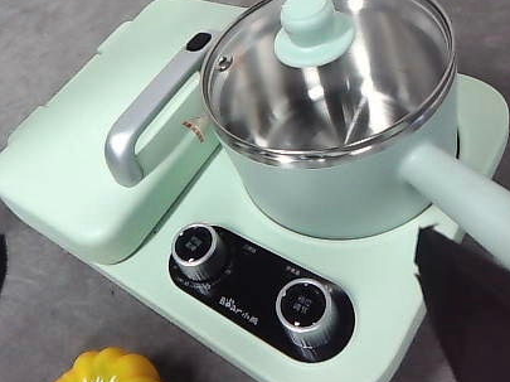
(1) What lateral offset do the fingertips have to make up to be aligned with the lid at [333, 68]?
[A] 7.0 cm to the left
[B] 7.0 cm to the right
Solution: [B]
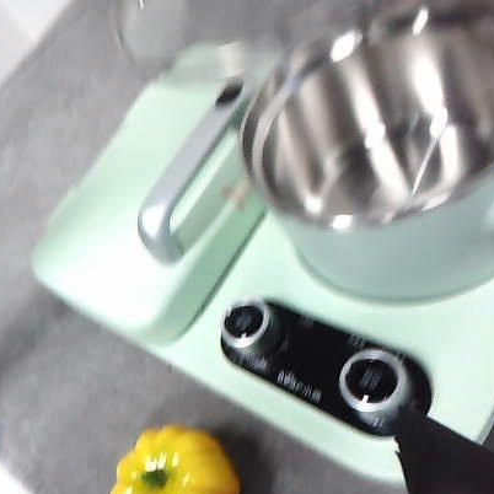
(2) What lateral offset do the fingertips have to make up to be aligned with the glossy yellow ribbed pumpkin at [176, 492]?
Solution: 1.2 cm to the left
